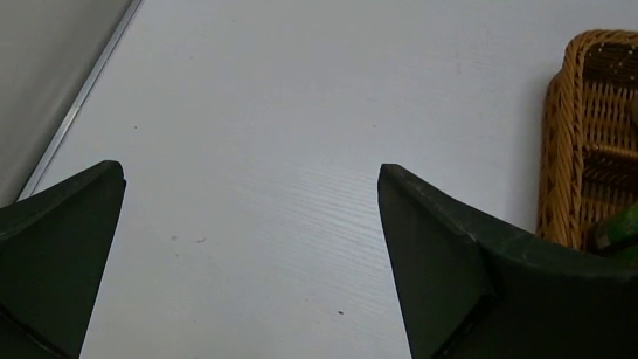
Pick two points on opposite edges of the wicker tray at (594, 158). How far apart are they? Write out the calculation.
Physical size: about 17.2 cm
Opposite edges: (591, 224), (599, 30)
Size in the image = sqrt((599 - 591)^2 + (224 - 30)^2) = 194 px
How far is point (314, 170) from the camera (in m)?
0.44
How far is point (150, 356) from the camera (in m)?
0.38
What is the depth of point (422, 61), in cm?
48.3
